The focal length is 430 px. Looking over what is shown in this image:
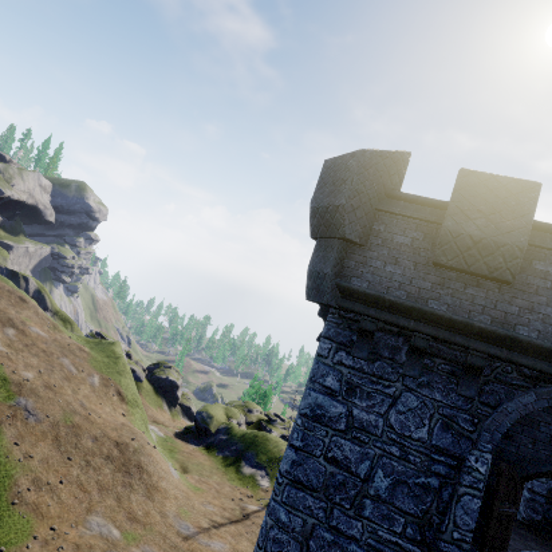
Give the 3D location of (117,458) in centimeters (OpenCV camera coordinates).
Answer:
(-1017, 1161, 2806)

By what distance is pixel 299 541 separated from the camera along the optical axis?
8.54 m

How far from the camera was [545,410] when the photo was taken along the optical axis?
28.7ft

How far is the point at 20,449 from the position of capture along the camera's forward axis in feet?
81.3

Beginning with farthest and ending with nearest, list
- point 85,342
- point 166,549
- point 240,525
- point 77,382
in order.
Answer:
point 85,342, point 77,382, point 240,525, point 166,549

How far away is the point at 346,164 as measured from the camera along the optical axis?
341 inches

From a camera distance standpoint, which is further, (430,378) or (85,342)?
(85,342)

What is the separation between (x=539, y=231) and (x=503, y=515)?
17.6ft

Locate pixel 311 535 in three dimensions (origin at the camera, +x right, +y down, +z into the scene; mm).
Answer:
(672, 4904, 8497)

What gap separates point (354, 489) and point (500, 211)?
5.79m

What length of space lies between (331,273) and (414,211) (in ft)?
6.70

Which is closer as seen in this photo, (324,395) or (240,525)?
(324,395)

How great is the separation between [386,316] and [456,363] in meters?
1.54

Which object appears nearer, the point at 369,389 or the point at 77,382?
the point at 369,389

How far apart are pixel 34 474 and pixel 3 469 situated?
61.4 inches

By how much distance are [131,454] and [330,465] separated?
24291mm

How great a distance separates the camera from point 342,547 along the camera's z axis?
8.32 meters

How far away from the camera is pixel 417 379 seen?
8233 millimetres

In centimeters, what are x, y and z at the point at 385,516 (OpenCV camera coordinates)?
(200, 439, 820)

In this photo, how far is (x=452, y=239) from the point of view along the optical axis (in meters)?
7.73

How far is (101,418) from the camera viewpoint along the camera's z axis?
31.2 m

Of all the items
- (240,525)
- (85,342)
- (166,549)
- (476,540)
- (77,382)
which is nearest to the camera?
(476,540)

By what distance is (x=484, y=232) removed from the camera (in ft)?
24.7
